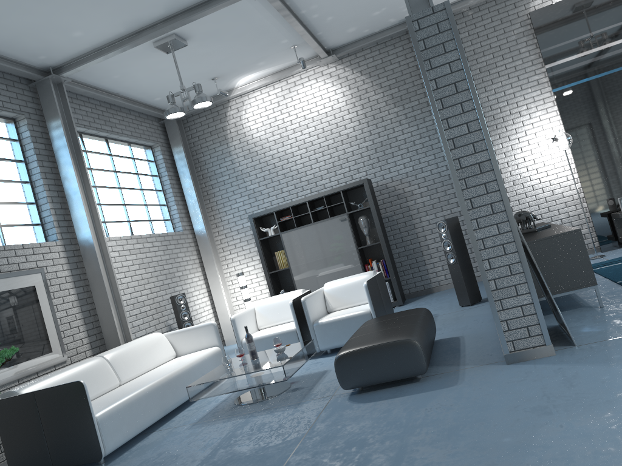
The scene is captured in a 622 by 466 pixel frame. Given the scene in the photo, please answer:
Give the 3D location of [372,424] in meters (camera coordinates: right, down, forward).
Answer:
(0.37, 1.16, 3.25)

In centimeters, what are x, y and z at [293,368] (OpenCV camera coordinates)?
(-15, 112, 445)

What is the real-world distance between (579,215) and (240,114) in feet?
17.8

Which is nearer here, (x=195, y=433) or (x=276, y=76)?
(x=195, y=433)

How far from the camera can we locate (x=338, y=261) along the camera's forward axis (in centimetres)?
798

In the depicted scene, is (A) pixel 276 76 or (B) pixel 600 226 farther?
(A) pixel 276 76

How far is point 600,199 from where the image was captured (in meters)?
7.39

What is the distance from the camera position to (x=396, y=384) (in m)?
3.93

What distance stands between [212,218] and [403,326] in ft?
18.4

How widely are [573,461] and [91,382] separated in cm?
406

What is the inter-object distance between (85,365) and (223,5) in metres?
3.89

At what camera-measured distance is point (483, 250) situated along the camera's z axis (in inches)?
145

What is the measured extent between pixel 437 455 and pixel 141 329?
527cm

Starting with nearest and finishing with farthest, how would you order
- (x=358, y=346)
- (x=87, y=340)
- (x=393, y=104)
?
1. (x=358, y=346)
2. (x=87, y=340)
3. (x=393, y=104)

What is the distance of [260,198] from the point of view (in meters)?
8.90

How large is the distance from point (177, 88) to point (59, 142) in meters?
2.30

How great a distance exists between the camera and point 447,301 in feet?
23.1

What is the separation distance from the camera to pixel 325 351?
235 inches

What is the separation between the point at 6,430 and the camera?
4156 millimetres

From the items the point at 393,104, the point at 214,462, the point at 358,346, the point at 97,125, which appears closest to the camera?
the point at 214,462

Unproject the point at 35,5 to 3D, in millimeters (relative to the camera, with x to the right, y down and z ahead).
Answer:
(-2555, -2110, 4997)

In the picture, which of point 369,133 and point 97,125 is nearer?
point 97,125

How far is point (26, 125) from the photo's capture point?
6.13 metres
